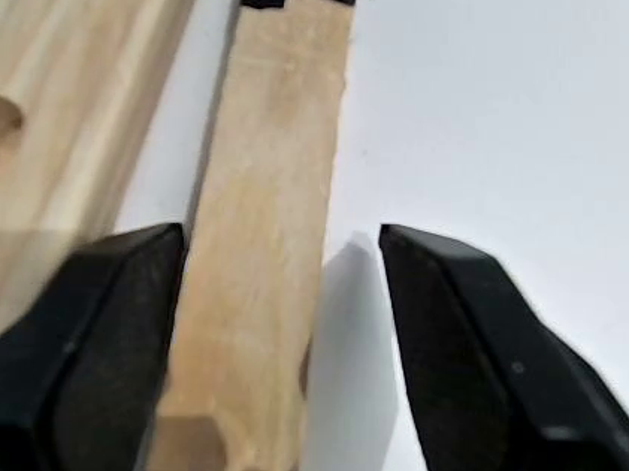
Range to the narrow black-tipped pale wooden bar located at (287, 96)?
A. 10.2 cm
B. 5.0 cm
A.
With the spot at pixel (236, 377) as zero, what's the depth of the spot at pixel (168, 163)?
A. 2.1 cm
B. 4.8 cm
C. 3.2 cm
D. 7.3 cm
C.
Find the distance between the spot at pixel (142, 82) and the camera.
A. 22.6 cm
B. 10.5 cm
B.
Is the spot at pixel (24, 93) less than 5 cm away from where the picture was taken?
A. No
B. Yes
A.
What's the z-distance of the spot at pixel (117, 47) from the camera?
A. 22.6 cm
B. 6.7 cm
C. 10.0 cm
D. 15.0 cm
C.
